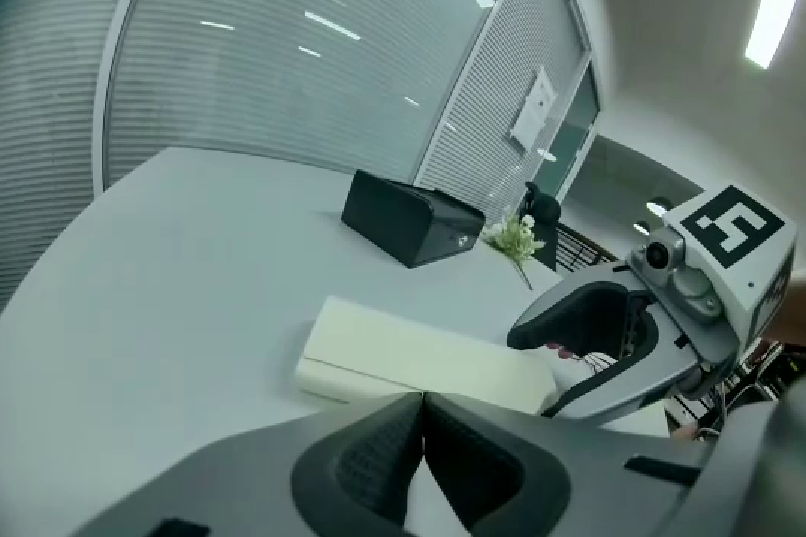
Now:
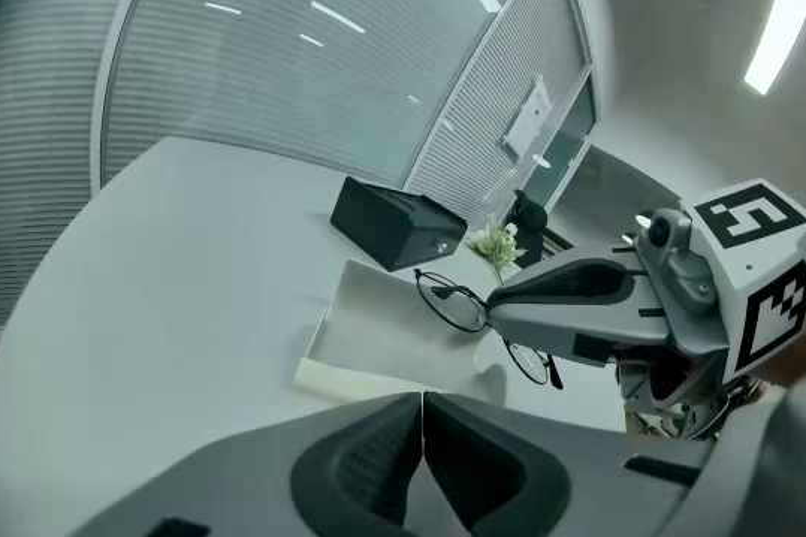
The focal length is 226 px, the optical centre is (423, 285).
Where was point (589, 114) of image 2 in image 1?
[593, 103]
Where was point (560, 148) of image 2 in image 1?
[565, 140]
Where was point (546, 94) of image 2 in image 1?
[549, 85]
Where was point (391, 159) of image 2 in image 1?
[397, 159]
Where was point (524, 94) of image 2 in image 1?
[526, 87]
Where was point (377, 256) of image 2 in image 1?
[394, 252]
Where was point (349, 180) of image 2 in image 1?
[360, 174]
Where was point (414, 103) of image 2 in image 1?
[416, 106]
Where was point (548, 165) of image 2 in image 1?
[554, 158]
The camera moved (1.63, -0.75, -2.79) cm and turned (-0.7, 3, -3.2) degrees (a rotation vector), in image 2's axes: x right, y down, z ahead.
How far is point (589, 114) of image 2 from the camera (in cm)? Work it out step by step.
Match in image 1: (593, 103)
Lens distortion: too large to triangulate
Depth by eye ≈ 176.3 cm
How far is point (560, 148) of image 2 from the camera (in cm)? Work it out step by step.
Match in image 1: (565, 140)
Lens distortion: too large to triangulate
Depth by eye ≈ 183.4 cm
